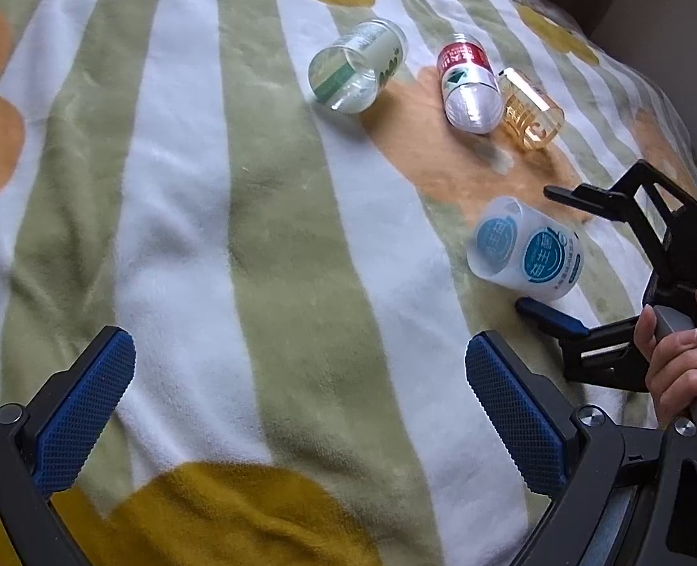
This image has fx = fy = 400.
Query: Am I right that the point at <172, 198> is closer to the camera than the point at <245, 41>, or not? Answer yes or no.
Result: Yes
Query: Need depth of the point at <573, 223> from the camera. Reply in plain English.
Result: Looks like 362 millimeters.
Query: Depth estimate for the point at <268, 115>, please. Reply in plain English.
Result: That's 283 millimeters.
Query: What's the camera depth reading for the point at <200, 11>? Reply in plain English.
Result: 316 millimeters or so.
